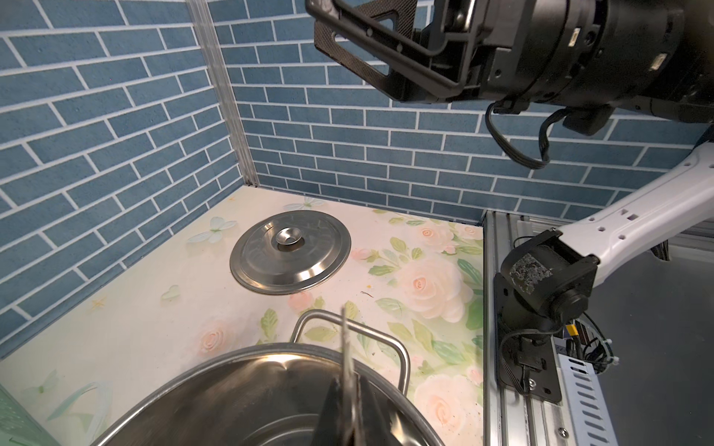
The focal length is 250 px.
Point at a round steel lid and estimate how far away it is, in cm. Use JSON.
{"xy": [293, 249], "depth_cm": 52.3}
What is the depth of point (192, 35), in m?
0.583
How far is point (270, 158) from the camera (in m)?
0.753
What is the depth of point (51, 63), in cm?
40.0
